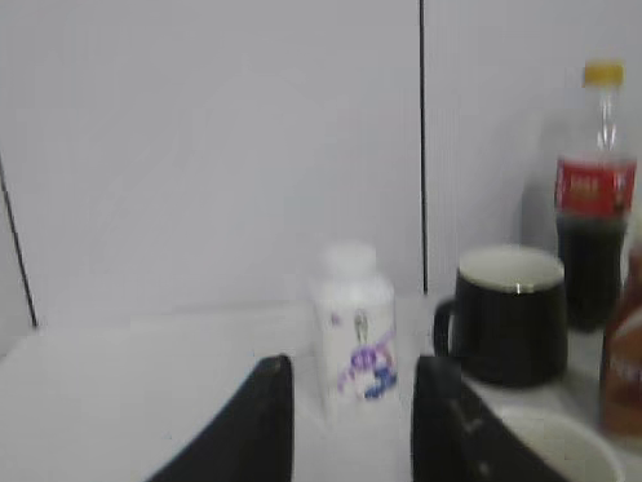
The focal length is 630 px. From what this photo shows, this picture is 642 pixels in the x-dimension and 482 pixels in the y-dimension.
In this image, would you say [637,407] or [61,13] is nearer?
[637,407]

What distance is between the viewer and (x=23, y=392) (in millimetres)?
527

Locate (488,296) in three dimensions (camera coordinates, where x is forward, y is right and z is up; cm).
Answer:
(46.8, 12.4, -4.1)

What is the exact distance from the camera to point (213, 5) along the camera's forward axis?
0.55 metres

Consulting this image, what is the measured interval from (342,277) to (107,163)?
277mm

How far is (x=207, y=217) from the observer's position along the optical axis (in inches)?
24.21

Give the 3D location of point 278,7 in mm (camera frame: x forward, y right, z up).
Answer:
(553, -37, 203)

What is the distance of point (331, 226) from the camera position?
0.62 metres

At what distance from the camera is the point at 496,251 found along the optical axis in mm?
528

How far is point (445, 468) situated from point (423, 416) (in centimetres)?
1.5

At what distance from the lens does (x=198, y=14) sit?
55.2 centimetres

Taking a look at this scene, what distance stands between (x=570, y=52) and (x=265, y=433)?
1.889 feet

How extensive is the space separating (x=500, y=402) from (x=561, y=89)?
0.30 meters

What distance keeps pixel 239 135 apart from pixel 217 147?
24mm

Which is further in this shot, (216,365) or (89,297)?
(89,297)

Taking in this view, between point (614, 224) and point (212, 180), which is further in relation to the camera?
point (212, 180)

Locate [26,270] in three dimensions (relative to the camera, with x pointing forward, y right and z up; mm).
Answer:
(623, -282, -28)

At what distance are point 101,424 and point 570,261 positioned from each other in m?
0.40

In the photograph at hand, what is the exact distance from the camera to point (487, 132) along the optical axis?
1.962 ft

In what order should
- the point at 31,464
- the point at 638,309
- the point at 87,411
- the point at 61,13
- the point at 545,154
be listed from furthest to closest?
the point at 545,154 → the point at 61,13 → the point at 87,411 → the point at 31,464 → the point at 638,309

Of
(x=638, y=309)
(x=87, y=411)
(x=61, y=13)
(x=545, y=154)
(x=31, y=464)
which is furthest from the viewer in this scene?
(x=545, y=154)

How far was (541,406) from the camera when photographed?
18.24 inches

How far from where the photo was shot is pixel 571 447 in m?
0.30
